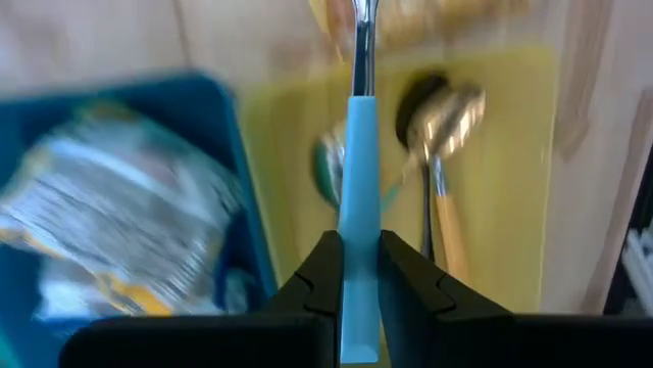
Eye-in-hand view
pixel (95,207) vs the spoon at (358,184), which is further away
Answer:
pixel (95,207)
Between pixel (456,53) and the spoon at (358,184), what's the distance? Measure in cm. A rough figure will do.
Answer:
20 centimeters
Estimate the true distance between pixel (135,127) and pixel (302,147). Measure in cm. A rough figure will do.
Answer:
12 centimeters
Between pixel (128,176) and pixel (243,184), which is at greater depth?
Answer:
pixel (243,184)
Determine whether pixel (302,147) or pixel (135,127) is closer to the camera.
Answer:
pixel (135,127)
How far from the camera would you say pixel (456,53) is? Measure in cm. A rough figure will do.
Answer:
25 centimeters
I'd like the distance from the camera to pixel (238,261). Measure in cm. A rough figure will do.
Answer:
26 centimeters
